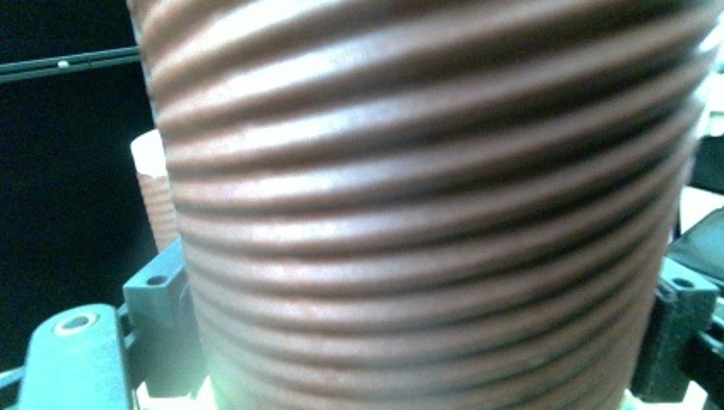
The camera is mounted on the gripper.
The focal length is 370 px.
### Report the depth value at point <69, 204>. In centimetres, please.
That's 101.5 cm.

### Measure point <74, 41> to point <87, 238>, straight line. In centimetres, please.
They're about 52.9 cm apart.

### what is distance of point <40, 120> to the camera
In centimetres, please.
I'd estimate 94.7 cm.

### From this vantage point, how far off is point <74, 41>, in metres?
Depth: 0.957 m.

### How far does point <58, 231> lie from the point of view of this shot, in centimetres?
It's roughly 101.3 cm from the lens.

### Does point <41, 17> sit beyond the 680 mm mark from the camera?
Yes.

